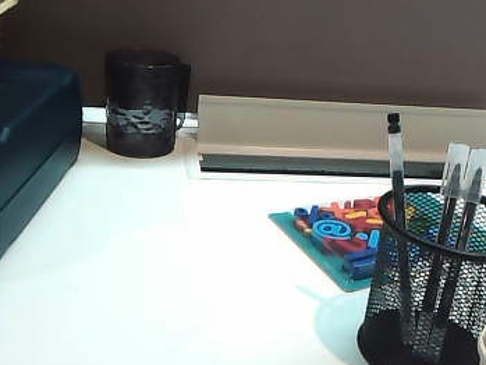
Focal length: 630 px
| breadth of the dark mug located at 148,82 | 3.3 inches |
